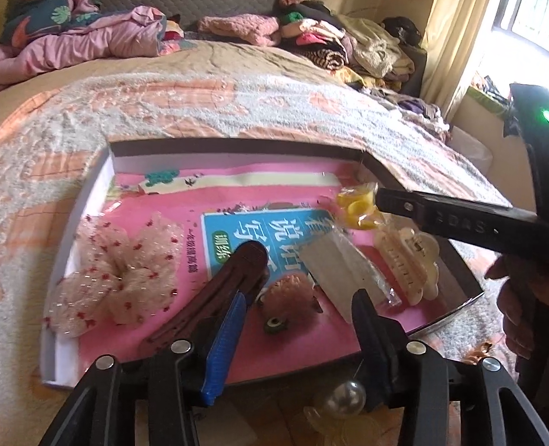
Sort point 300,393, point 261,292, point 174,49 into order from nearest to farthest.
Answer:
point 300,393 < point 261,292 < point 174,49

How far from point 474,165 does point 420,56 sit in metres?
0.845

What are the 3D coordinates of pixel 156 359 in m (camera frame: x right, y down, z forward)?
(-0.038, 0.042, 0.070)

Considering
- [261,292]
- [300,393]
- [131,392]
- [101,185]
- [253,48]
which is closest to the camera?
[131,392]

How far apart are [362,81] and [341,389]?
1687mm

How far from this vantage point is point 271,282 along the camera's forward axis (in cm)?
18.0

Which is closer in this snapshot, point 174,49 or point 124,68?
point 124,68

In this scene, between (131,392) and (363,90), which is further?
(363,90)

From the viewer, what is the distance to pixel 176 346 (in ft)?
0.251

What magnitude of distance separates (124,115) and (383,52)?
1.593 meters

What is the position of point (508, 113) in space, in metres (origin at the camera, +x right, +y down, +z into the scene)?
(1.363, -0.678, 1.018)

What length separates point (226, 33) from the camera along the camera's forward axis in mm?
1221

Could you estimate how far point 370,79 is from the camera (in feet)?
4.660

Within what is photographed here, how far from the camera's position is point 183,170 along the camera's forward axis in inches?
10.34

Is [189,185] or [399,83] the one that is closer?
[189,185]

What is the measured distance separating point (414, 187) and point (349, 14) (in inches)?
87.20

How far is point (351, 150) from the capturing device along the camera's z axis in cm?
30.9

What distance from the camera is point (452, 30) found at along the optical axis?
3.524 feet

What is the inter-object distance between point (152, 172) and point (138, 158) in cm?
2.2

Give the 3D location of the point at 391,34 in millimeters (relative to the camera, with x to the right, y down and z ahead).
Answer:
(826, -1412, 1465)

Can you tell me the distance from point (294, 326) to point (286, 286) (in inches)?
0.90

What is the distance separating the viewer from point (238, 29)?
117.8 cm

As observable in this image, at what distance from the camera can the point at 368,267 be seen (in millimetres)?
185
